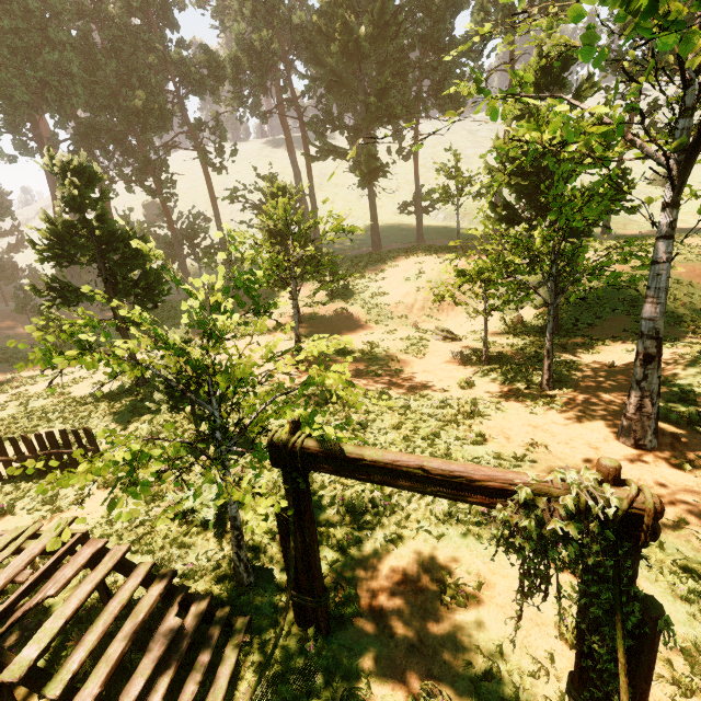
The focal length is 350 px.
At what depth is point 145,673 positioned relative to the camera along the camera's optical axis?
170 inches

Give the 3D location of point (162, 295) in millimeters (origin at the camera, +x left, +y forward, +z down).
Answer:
(7072, 13195, -2082)

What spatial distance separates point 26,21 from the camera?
23.2 meters

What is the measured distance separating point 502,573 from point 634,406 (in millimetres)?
6039

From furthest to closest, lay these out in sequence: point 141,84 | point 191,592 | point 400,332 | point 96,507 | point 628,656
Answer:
point 141,84, point 400,332, point 96,507, point 191,592, point 628,656

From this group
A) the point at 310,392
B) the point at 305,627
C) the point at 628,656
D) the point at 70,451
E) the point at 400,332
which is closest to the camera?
the point at 628,656

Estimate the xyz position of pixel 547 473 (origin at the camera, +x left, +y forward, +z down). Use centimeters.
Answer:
(-472, 841, 296)

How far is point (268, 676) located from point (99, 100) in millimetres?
36062

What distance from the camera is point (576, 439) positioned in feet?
32.0

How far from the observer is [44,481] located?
9977 mm

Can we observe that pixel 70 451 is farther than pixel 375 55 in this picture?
No

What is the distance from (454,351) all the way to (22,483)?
17.0 metres

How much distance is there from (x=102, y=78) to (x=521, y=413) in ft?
126

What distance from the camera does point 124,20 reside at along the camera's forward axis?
29250mm

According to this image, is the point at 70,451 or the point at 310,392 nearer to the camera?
the point at 70,451

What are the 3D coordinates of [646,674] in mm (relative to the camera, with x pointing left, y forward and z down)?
(-2815, 3330, 3075)

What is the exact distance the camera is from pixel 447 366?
1641 centimetres

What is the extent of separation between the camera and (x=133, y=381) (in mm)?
15312

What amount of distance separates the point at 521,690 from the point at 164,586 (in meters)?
5.10

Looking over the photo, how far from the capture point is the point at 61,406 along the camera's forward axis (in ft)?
45.5

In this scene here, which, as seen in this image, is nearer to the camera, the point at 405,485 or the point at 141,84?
the point at 405,485

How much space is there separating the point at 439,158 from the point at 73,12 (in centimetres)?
5682

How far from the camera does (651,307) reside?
838 centimetres
